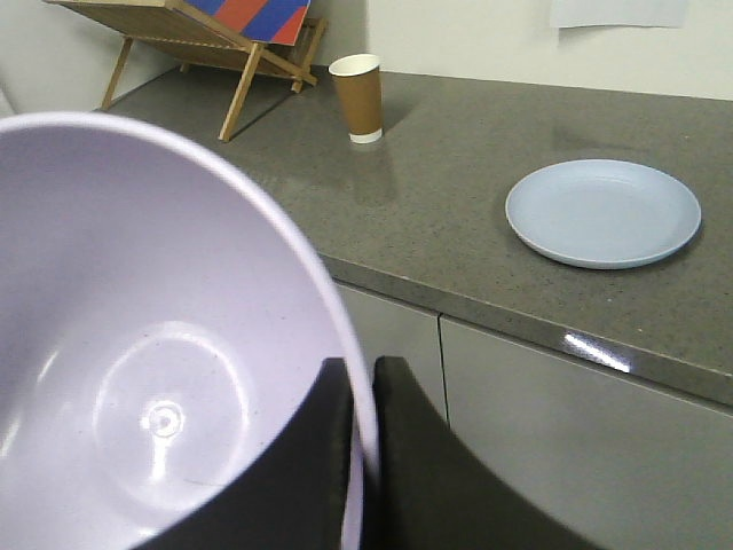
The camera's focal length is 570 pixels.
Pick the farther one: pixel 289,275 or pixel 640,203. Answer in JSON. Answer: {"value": "pixel 640,203"}
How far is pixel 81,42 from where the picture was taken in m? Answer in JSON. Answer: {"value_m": 1.319}
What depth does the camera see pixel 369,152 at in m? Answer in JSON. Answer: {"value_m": 0.997}
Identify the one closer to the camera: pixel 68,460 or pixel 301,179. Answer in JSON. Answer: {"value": "pixel 68,460"}
